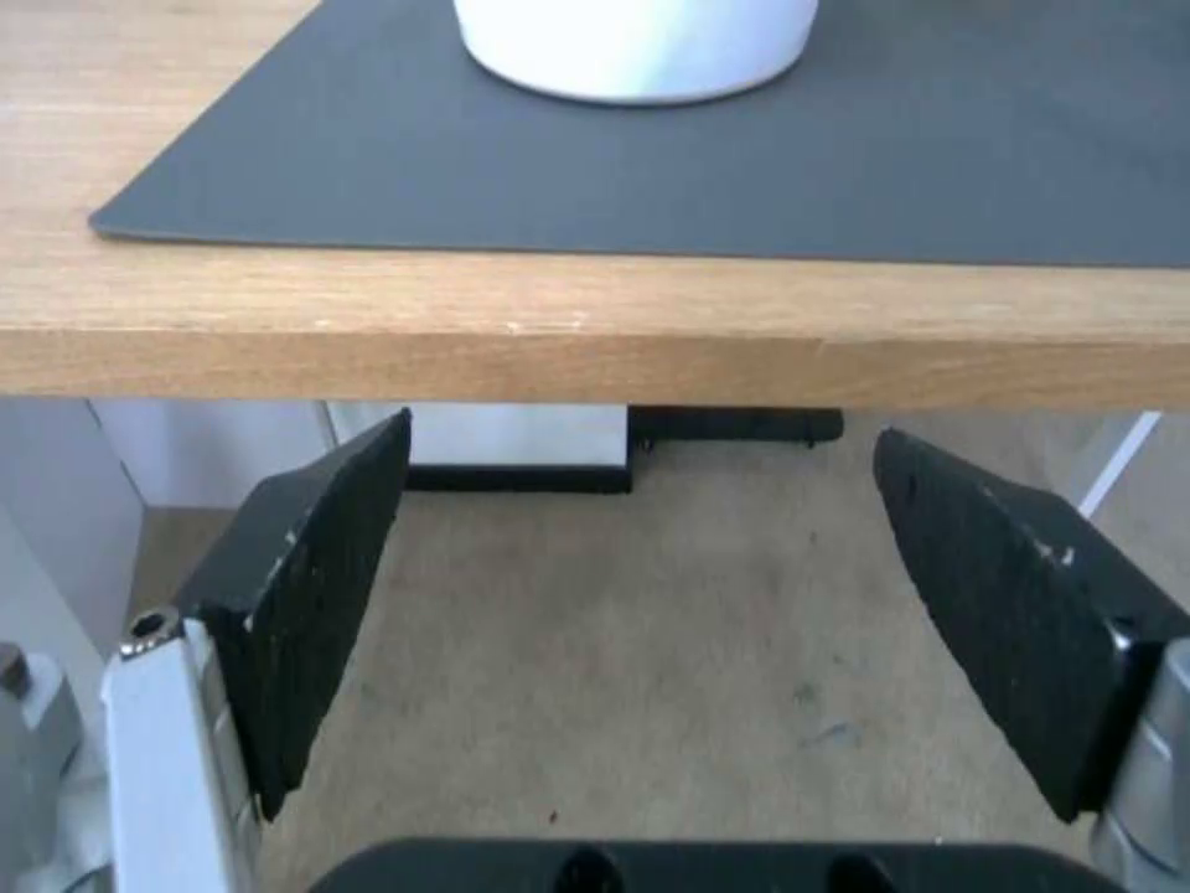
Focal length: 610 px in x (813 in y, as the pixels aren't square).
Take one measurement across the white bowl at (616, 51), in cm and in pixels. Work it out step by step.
Physical span ≈ 16.2 cm
Edge pixels: (470, 51), (801, 51)
Apparent span = 801 - 470 = 331 px
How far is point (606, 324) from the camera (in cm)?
18.6
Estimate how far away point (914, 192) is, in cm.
23.2
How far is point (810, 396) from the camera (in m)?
0.20
